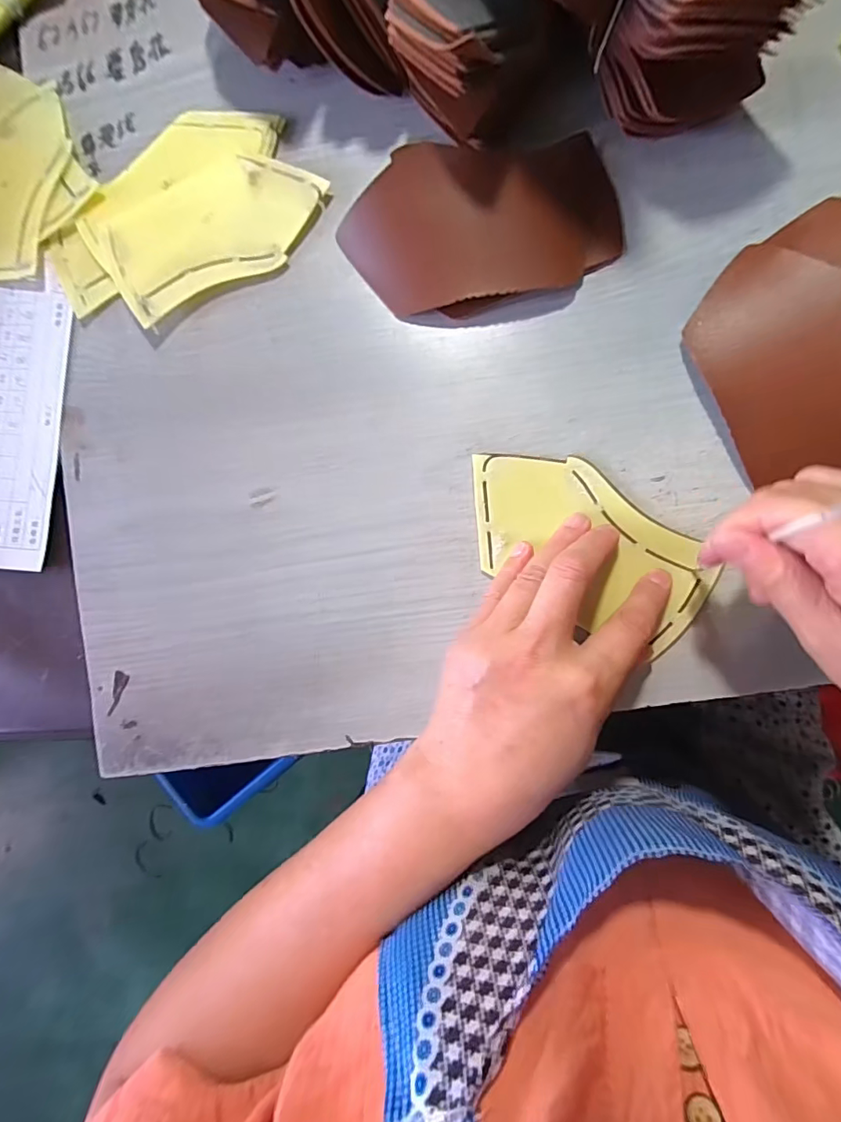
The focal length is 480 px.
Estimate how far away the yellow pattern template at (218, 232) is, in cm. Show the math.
Edges: (108, 276), (324, 179)
True size ≈ 14.5 cm
Size in pixels = √((324 − 108)² + (276 − 179)²) = 237 px
Depth = focal length × true size / size in pixels = 480 × 14.5 / 237 = 29.4 cm
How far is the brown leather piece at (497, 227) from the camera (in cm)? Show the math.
Edges: (340, 249), (616, 191)
True size ≈ 16.2 cm
Size in pixels = √((616 − 340)² + (249 − 191)²) = 282 px
Depth = focal length × true size / size in pixels = 480 × 16.2 / 282 = 27.6 cm
